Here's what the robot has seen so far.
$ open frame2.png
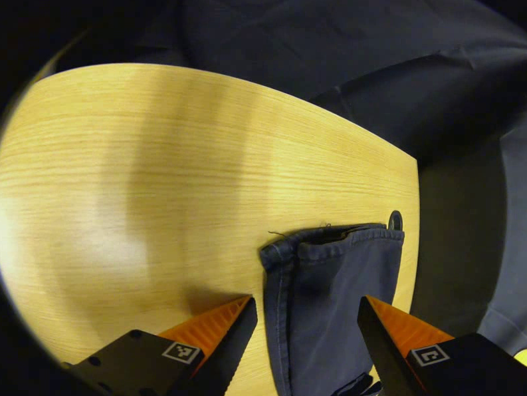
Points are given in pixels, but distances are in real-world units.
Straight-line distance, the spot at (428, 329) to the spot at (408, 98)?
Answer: Just about 465 millimetres.
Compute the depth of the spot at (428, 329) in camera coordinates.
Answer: The depth is 62 millimetres.
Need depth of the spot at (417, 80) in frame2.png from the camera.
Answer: Looks like 288 millimetres.
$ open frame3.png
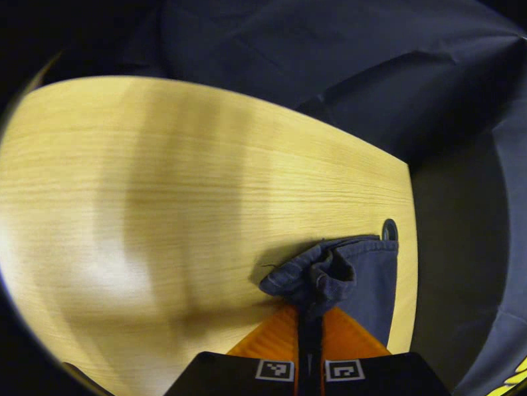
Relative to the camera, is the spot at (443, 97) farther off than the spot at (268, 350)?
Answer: yes
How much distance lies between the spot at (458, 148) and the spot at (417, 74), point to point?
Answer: Estimated: 199 millimetres.
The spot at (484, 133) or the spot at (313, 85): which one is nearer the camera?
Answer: The spot at (484, 133) is nearer the lens.
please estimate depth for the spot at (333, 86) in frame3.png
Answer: The camera is 441 millimetres from the spot at (333, 86) in frame3.png.
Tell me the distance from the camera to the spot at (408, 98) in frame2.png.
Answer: Around 324 millimetres.
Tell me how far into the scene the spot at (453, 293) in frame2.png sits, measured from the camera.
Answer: About 230 millimetres.
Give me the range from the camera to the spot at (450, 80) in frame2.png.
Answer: 224 millimetres or so.
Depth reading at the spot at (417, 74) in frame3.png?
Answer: The camera is 276 millimetres from the spot at (417, 74) in frame3.png.
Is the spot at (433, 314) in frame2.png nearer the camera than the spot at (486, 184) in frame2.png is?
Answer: no
